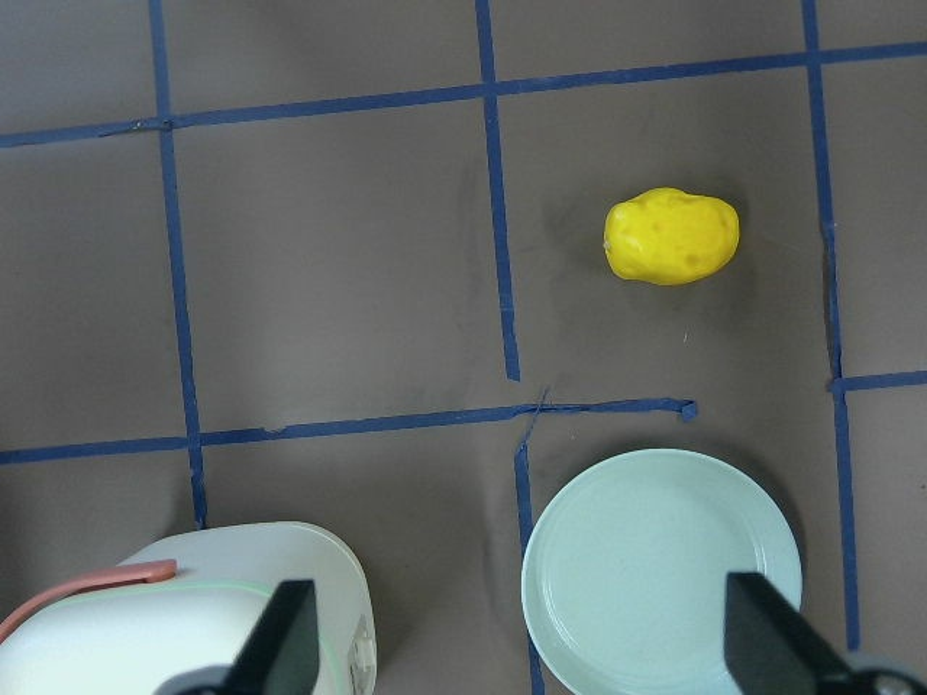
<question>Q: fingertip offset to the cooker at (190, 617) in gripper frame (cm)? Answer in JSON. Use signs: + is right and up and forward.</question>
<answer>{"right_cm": -14.9, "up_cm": -9.0, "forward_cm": 16.3}</answer>
